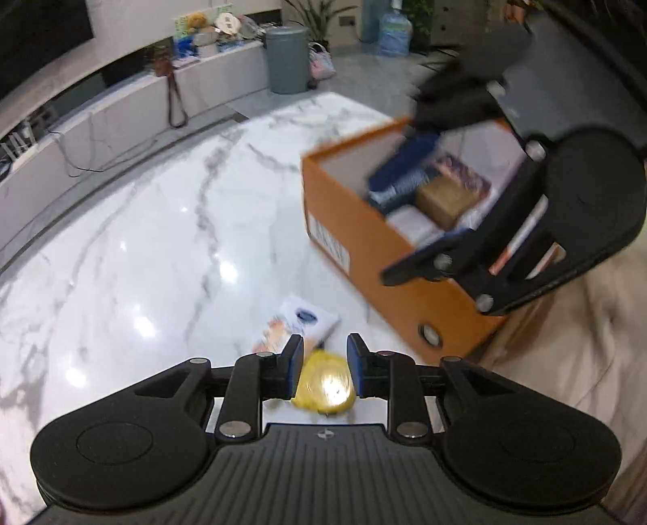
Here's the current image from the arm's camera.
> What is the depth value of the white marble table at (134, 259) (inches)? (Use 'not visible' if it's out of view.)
13.8 inches
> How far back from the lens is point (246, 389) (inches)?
3.1 inches
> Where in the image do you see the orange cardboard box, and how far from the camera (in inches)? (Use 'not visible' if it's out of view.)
(364, 242), 9.8 inches
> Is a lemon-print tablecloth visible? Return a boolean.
false
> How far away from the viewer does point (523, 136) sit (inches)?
3.6 inches
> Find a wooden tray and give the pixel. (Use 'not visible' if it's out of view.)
not visible
